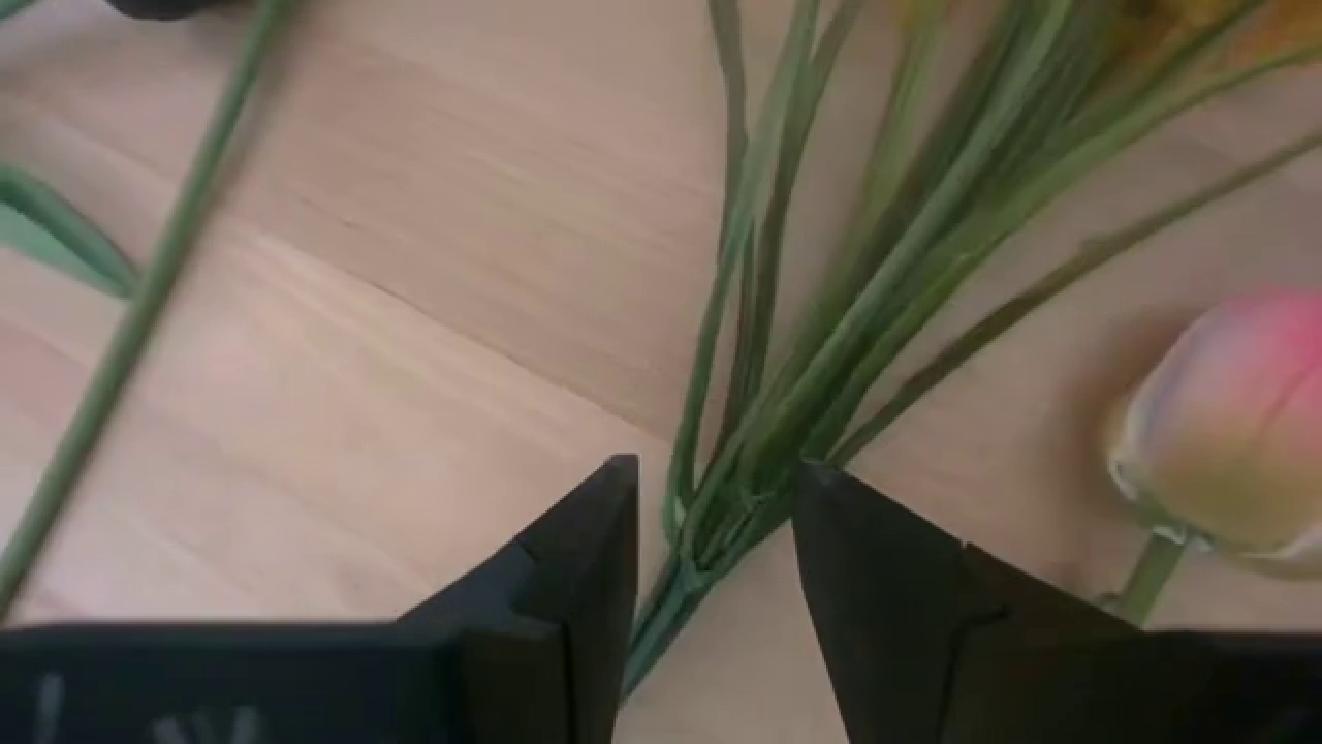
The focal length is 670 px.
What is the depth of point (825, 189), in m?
0.125
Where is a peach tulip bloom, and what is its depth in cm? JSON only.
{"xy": [1230, 445], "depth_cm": 9.5}
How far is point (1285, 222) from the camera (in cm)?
11.4
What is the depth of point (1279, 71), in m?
0.115
